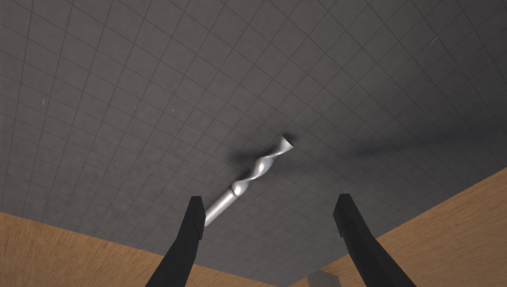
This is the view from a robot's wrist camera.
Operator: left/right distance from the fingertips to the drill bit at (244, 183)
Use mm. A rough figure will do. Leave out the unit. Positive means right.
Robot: -18
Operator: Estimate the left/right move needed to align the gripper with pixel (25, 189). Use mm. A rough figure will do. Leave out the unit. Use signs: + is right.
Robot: -202
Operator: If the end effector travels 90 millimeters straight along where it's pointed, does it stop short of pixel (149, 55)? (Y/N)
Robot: N
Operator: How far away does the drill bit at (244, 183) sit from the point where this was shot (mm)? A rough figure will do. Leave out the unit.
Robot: 177
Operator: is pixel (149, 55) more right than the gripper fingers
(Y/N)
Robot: N
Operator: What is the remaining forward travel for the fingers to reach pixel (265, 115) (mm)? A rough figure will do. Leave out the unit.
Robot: 46
